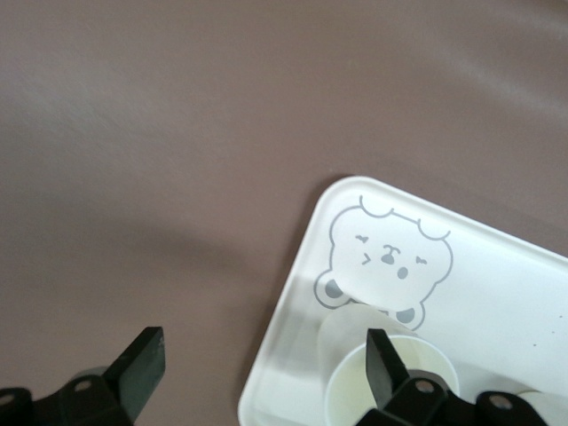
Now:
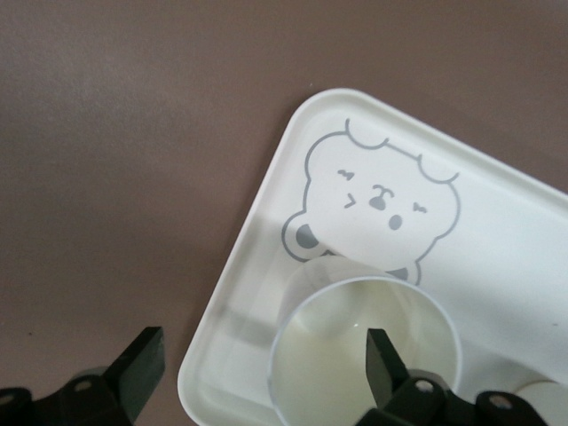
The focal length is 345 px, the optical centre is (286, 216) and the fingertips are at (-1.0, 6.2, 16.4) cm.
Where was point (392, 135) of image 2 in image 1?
[396, 205]
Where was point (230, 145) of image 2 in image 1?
[270, 221]
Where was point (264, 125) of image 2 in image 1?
[296, 205]
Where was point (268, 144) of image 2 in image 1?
[300, 219]
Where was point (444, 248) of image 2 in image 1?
[442, 289]
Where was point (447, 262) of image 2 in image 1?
[445, 300]
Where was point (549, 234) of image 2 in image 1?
[523, 273]
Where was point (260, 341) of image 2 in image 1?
[300, 373]
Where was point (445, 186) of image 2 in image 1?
[440, 242]
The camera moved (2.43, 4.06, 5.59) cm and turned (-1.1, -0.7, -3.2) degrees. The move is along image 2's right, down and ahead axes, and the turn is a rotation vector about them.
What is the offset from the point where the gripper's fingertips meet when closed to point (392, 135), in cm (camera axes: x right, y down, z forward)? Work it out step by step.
Same point in image 1: (396, 205)
Lens distortion: small
Corrected for the turn = (396, 205) rotated by (1.1, 0.7, 3.2) degrees = (401, 205)
Parallax in y = 205 - 135 = 70 px
Pixels from centre = 205 - 216 = -11 px
Depth = (focal length * move down - pixels from centre * move ahead) / parallax = (345 * 4.06 - (-11) * 5.59) / 70 = (1400.7 - (-61.49)) / 70 = 1462.19 / 70 = 20.9 cm
Right of the camera = (x - centre x) * depth / focal length = (392 - 286) * 20.9 / 345 = 6.4 cm
Down from the camera = (y - centre y) * depth / focal length = (135 - 216) * 20.9 / 345 = -4.9 cm
From the fingertips = (right, down, depth) - fingertips = (6.4, -4.9, 20.9) - (-1.0, 6.2, 16.4) = (7.4, -11.1, 4.5) cm
Between the fingers? no
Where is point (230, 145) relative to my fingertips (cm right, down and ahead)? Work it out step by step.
Same point in image 1: (270, 221)
Lens distortion: small
Corrected for the turn = (270, 221) rotated by (1.1, 0.7, 3.2) degrees = (274, 214)
Parallax in y = 214 - 145 = 69 px
Pixels from centre = 214 - 216 = -2 px
Depth = (focal length * move down - pixels from centre * move ahead) / parallax = (345 * 4.06 - (-2) * 5.59) / 69 = (1400.7 - (-11.18)) / 69 = 1411.88 / 69 = 20.5 cm
Right of the camera = (x - centre x) * depth / focal length = (230 - 286) * 20.5 / 345 = -3.3 cm
Down from the camera = (y - centre y) * depth / focal length = (145 - 216) * 20.5 / 345 = -4.2 cm
From the fingertips = (right, down, depth) - fingertips = (-3.3, -4.2, 20.5) - (-1.0, 6.2, 16.4) = (-2.3, -10.4, 4.1) cm
Between the fingers? no
